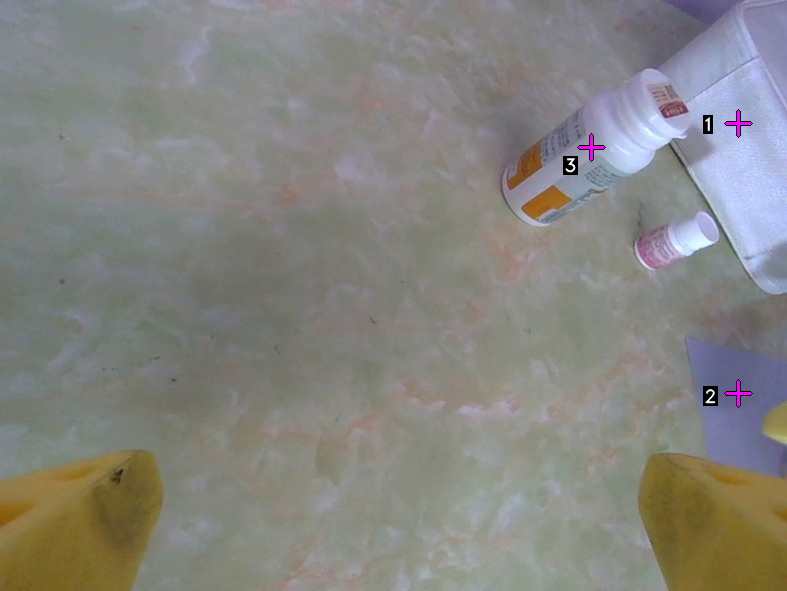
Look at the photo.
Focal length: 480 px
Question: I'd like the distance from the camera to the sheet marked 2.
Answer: It's about 385 millimeters away.

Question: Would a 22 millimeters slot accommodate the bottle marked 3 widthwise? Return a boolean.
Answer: False

